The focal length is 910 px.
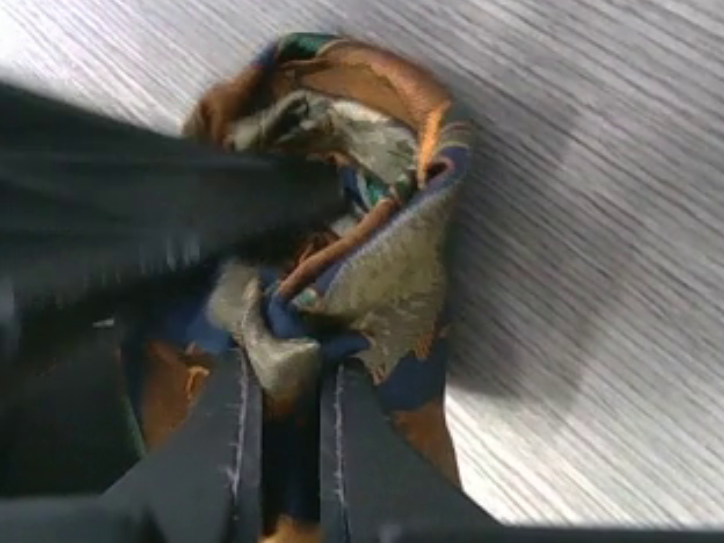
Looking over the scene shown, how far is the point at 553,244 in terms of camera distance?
0.15 meters

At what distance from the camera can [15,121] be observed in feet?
0.52

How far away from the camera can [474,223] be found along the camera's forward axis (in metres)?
0.17

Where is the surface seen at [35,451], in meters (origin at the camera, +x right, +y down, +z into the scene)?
(-0.064, 0.035, 0.176)

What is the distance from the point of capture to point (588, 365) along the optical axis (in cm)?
15.9

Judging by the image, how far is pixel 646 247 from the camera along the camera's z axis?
5.53 inches

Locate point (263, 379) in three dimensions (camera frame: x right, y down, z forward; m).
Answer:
(-0.014, 0.015, 0.129)

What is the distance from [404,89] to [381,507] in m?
0.09

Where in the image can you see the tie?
(351, 230)

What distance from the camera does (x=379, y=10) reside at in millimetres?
164

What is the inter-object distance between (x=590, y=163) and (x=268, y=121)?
6.1cm

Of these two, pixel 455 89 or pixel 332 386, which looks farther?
pixel 455 89

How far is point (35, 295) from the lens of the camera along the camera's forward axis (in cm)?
13.0

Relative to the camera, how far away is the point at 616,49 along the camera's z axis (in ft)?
0.43

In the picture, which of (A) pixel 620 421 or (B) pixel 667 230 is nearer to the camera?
(B) pixel 667 230

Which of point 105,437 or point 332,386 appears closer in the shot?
point 332,386

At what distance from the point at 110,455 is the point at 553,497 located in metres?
0.09

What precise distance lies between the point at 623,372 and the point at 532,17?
60mm
